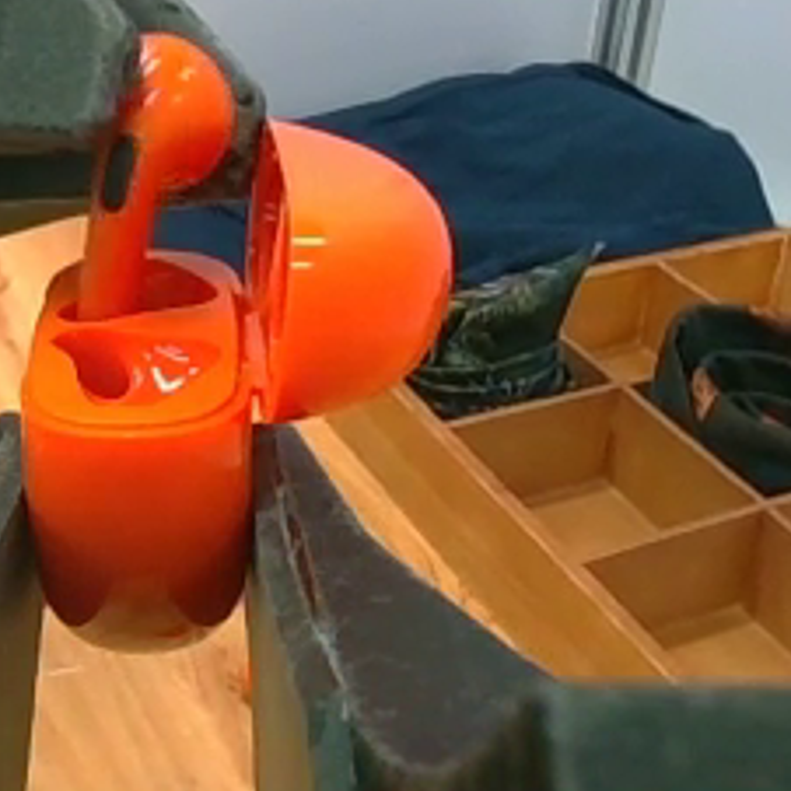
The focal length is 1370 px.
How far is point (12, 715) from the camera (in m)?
0.115
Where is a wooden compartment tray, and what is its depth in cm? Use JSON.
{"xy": [617, 554], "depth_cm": 46.2}
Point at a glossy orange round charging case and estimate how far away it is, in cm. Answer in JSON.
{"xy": [152, 386], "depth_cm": 11.8}
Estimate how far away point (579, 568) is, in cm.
45.1
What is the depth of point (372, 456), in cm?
57.1
